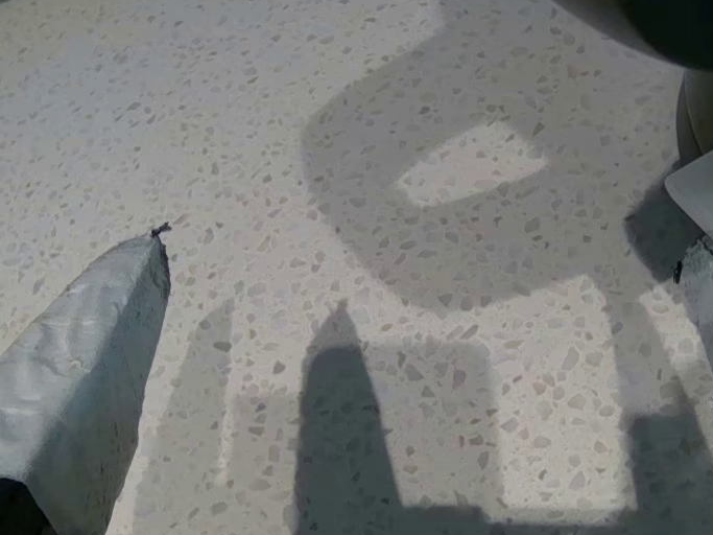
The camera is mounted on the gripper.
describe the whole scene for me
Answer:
The camera looks down at a pale surface with grey and tan flecks, like terrazzo or speckled stone. Grey tape-like gripper fingers come in at the left and right edges, and a dark rounded shape is cut off at the top right. Strong light throws several overlapping shadows across the surface, including a large loop with a bright gap in it.
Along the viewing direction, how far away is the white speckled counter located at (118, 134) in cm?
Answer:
about 24.8 cm
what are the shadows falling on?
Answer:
the pale speckled surface
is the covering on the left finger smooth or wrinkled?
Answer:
a bit wrinkled, with a frayed tip
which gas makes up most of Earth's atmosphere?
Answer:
nitrogen
